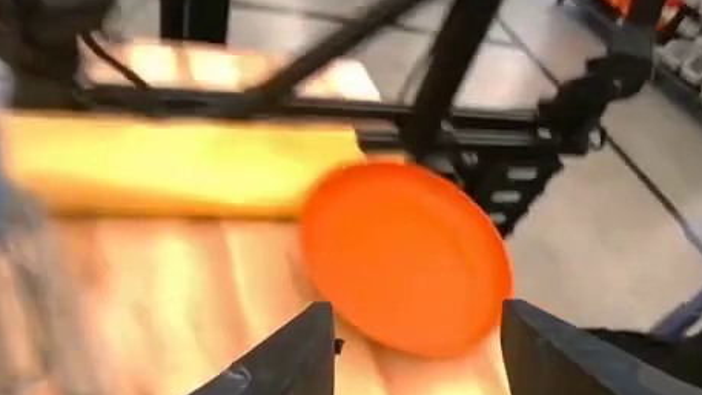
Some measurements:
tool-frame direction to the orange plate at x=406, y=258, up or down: down
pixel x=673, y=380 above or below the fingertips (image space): below
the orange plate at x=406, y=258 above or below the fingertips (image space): above
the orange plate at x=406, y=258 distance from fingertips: 32.5 centimetres
